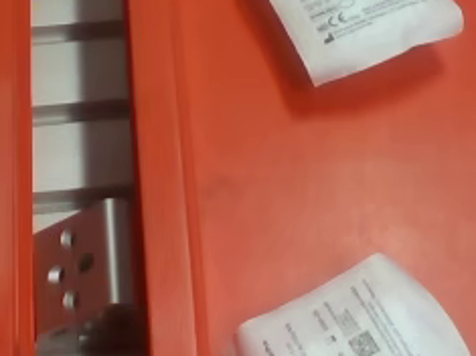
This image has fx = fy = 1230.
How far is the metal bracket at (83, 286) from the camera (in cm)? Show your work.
Real size ≈ 4.9 cm
Edge pixels: (79, 210), (87, 344)
Size in the image = √((87 − 79)² + (344 − 210)²) = 134 px
Distance from the camera = focal length × real size / size in the image = 1230 × 4.9 / 134 = 45.0 cm
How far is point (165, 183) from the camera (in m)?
0.42
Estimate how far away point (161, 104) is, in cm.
43.5
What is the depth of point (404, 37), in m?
0.50
